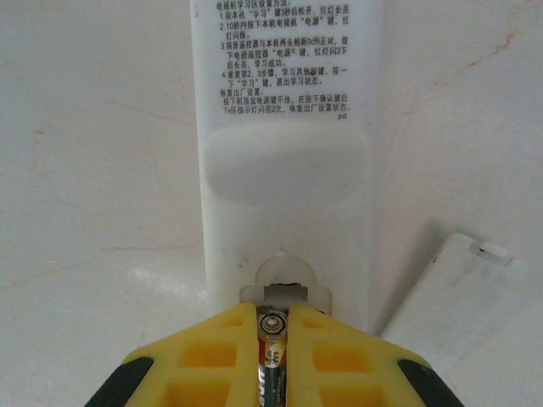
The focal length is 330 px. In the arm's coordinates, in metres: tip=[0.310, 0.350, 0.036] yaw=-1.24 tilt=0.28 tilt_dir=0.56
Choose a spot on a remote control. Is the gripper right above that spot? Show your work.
Remote control: at (284, 170)
Where the gripper would land: (278, 292)
Offset right in the image ≈ 0.002 m
Offset up in the image ≈ 0.044 m
Image right, in the arm's axes = (cos(yaw), sin(yaw)) = (cos(-1.24), sin(-1.24)) = (0.325, -0.946)
Image up, in the arm's axes = (-sin(yaw), cos(yaw)) = (0.946, 0.325)
Move = offset right × image right + offset up × image up = 0.002 × (0.325, -0.946) + 0.044 × (0.946, 0.325) = (0.042, 0.012) m
Target = tip + move = (0.310, 0.350) + (0.042, 0.012) = (0.352, 0.362) m
Length of the move = √(0.042² + 0.012²) = 0.044 m
Lined up (within 0.02 m)? 0.044 ≥ 0.02, so no
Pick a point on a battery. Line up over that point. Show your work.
Battery: at (271, 369)
Where the gripper would land: (278, 292)
Offset right in the image ≈ -0.001 m
Offset up in the image ≈ -0.011 m
Image right, in the arm's axes = (cos(yaw), sin(yaw)) = (cos(-1.24), sin(-1.24)) = (0.325, -0.946)
Image up, in the arm's axes = (-sin(yaw), cos(yaw)) = (0.946, 0.325)
Move = offset right × image right + offset up × image up = -0.001 × (0.325, -0.946) + (-0.011) × (0.946, 0.325) = (-0.011, -0.003) m
Target = tip + move = (0.310, 0.350) + (-0.011, -0.003) = (0.299, 0.347) m
Length of the move = √((-0.011)² + (-0.003)²) = 0.011 m
Lined up before moving (within 0.02 m)? 0.011 < 0.02, so yes
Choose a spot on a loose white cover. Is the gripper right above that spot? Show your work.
Loose white cover: at (450, 292)
Where the gripper would land: (278, 292)
Offset right in the image ≈ 0.053 m
Offset up in the image ≈ 0.005 m
Image right, in the arm's axes = (cos(yaw), sin(yaw)) = (cos(-1.24), sin(-1.24)) = (0.325, -0.946)
Image up, in the arm's axes = (-sin(yaw), cos(yaw)) = (0.946, 0.325)
Move = offset right × image right + offset up × image up = 0.053 × (0.325, -0.946) + 0.005 × (0.946, 0.325) = (0.022, -0.049) m
Target = tip + move = (0.310, 0.350) + (0.022, -0.049) = (0.332, 0.301) m
Length of the move = √(0.022² + (-0.049)²) = 0.054 m
Lined up (within 0.02 m)? 0.054 ≥ 0.02, so no
